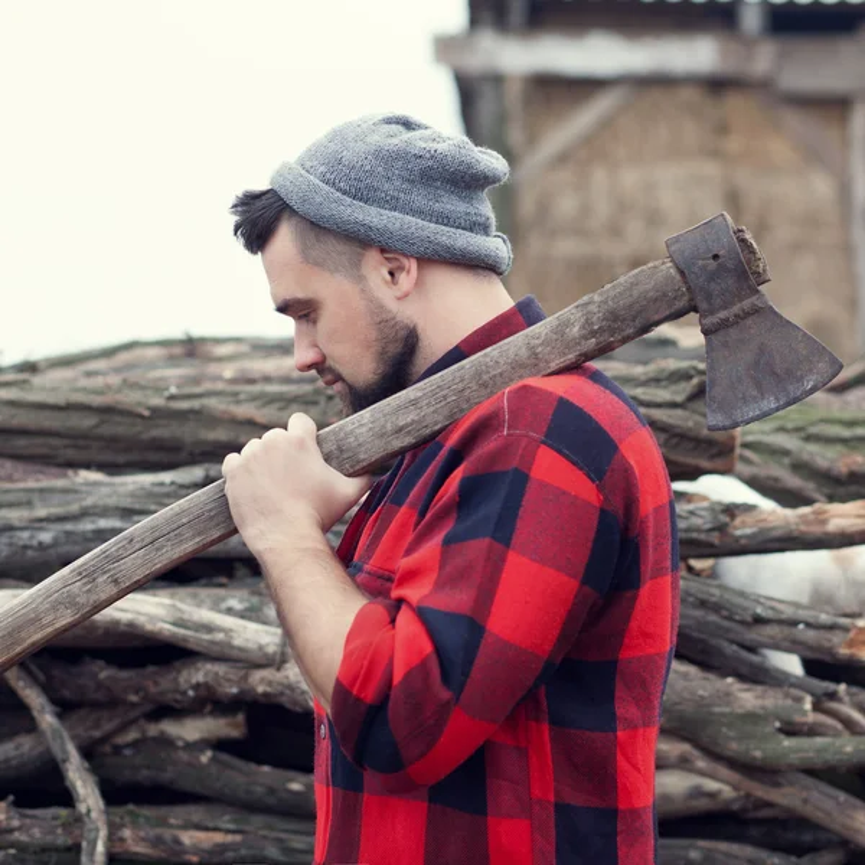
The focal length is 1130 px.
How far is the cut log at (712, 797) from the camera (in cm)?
349.4
